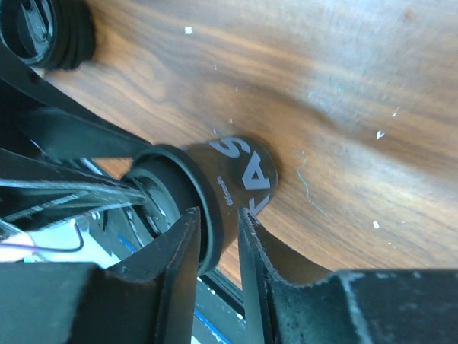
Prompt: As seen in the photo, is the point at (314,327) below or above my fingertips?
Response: below

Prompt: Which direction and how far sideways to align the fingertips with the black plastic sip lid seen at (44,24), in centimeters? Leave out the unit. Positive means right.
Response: -18.3

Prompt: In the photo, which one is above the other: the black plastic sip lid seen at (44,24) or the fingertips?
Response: the black plastic sip lid seen at (44,24)

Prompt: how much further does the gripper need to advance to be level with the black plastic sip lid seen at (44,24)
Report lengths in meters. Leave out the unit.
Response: 0.236

